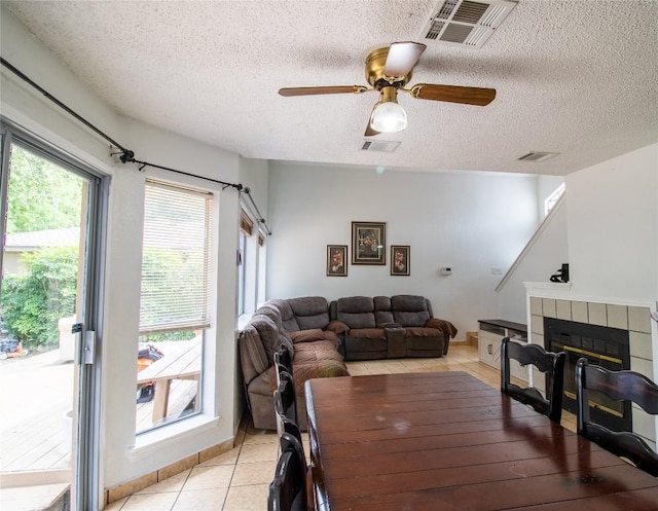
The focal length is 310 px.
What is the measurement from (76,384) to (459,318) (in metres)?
6.12

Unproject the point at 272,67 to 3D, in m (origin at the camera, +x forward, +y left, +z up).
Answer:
(1.56, 0.28, 0.94)

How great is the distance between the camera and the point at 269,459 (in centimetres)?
246

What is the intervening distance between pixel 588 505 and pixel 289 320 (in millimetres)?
4487

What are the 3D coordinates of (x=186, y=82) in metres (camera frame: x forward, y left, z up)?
(1.69, 0.77, 0.93)

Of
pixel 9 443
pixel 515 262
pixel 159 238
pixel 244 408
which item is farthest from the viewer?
pixel 515 262

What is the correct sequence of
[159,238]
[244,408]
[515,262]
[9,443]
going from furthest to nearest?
[515,262] → [244,408] → [159,238] → [9,443]

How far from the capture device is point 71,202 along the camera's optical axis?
70.2 inches

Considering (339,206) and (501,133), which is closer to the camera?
(501,133)

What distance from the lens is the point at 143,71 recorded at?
1.59 metres

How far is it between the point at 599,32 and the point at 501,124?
860mm

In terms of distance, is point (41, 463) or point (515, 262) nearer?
point (41, 463)

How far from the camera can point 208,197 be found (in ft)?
8.44

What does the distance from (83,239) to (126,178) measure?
0.47 m

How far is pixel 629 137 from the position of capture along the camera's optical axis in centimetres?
238

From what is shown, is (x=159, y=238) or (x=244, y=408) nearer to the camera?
(x=159, y=238)

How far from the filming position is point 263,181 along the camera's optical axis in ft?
17.1

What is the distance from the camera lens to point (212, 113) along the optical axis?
80.0 inches

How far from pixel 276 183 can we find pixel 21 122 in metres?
4.78

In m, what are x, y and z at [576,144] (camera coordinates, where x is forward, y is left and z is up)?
(2.50, -1.97, 0.88)

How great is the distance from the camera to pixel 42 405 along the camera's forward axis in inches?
65.5

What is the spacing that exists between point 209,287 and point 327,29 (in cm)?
198

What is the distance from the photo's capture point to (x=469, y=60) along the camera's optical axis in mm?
1497
